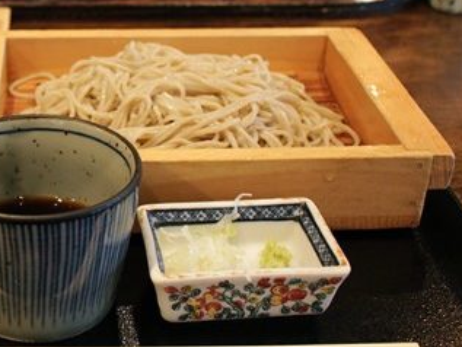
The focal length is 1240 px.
I want the one farther from the camera, the dipping sauce cup or the wooden serving box. -> The wooden serving box.
